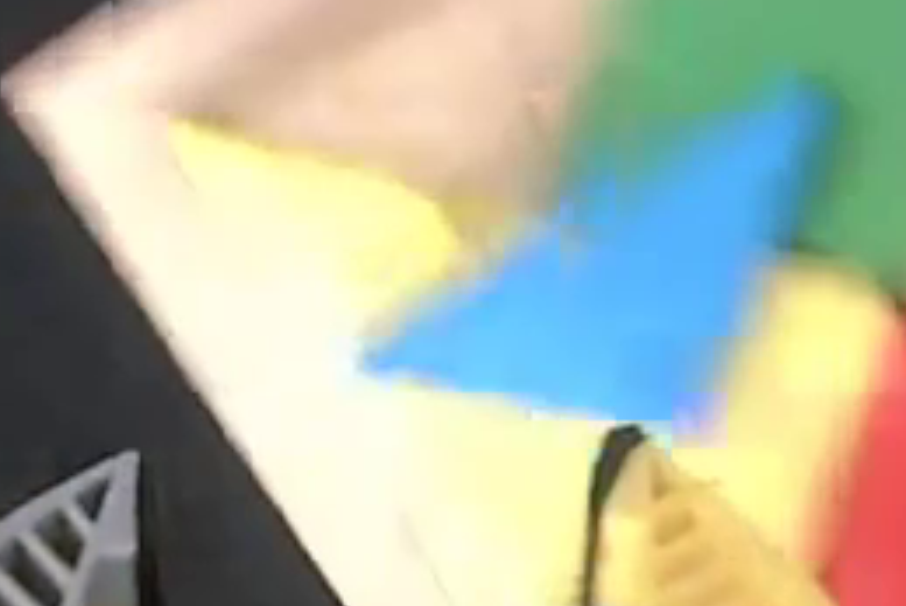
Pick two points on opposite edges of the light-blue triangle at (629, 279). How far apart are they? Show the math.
Actual span ≈ 2.1 cm
Endpoints: (569, 200), (711, 387)
Apparent span = sqrt((711 - 569)^2 + (387 - 200)^2) = 235 px
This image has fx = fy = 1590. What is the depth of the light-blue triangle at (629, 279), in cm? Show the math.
Depth = focal length * actual span / apparent span = 1590 * 2.1 / 235 = 14.2 cm
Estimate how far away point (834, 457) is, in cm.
14.8
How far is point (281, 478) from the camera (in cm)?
15.6
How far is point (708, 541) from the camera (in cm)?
11.6
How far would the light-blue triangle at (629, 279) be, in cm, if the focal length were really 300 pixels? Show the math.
Depth = focal length * actual span / apparent span = 300 * 2.1 / 235 = 2.7 cm
